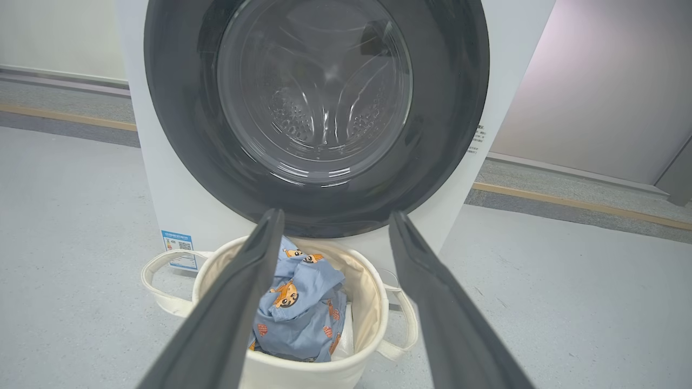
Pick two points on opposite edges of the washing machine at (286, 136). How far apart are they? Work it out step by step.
True size ≈ 61.2 cm
Edge pixels: (139, 136), (494, 136)
Size in the image = 494 − 139 = 355 px
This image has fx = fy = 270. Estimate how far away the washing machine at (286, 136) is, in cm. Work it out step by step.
Depth = focal length × true size / size in the image = 270 × 61.2 / 355 = 46.5 cm
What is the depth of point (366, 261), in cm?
51.7
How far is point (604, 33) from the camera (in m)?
1.134
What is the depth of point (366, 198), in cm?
47.3
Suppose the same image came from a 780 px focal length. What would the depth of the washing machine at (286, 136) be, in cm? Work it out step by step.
Depth = focal length × true size / size in the image = 780 × 61.2 / 355 = 134.5 cm
